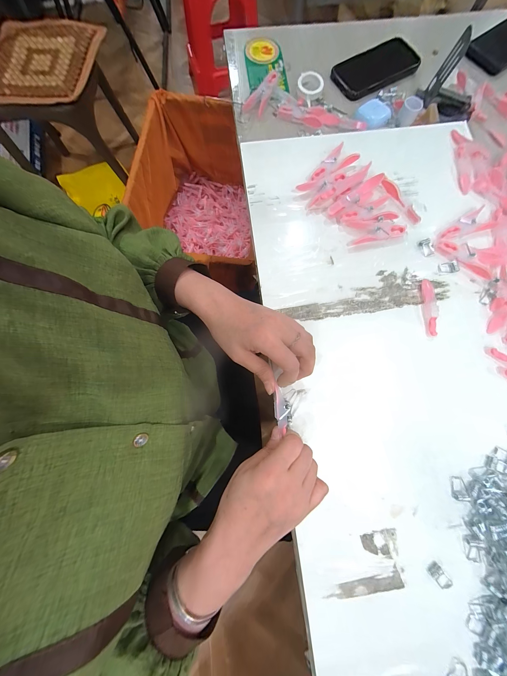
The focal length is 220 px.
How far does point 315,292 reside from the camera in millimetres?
300

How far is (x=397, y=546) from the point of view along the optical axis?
243 millimetres

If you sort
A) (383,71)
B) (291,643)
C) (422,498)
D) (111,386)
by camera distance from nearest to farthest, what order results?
(111,386)
(422,498)
(383,71)
(291,643)

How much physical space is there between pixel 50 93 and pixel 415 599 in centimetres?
155.8

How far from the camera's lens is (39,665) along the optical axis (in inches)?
4.94

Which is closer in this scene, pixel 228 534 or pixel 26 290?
pixel 26 290

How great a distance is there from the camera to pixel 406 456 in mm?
263

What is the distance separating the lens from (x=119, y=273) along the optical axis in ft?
0.710

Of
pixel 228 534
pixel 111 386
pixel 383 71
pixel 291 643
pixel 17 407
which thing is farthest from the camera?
pixel 291 643

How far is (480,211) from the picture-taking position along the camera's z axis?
0.310m

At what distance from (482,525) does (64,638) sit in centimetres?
37.6

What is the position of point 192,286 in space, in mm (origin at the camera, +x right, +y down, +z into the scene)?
(-72, -60, 264)

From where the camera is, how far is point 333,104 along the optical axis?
37.7 cm

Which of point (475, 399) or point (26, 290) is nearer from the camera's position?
point (26, 290)

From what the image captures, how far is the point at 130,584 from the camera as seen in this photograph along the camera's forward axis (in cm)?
16.1

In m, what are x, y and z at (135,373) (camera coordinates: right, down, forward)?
(-0.098, 0.030, 0.186)

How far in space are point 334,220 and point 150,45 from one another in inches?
80.91

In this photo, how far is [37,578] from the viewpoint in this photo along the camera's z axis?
0.134 m

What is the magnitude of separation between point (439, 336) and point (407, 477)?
176mm

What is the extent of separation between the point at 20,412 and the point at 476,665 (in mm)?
463

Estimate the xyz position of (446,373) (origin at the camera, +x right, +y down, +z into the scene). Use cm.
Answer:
(24.2, 4.5, 28.3)

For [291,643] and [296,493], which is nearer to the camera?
[296,493]

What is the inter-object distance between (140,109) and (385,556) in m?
2.066
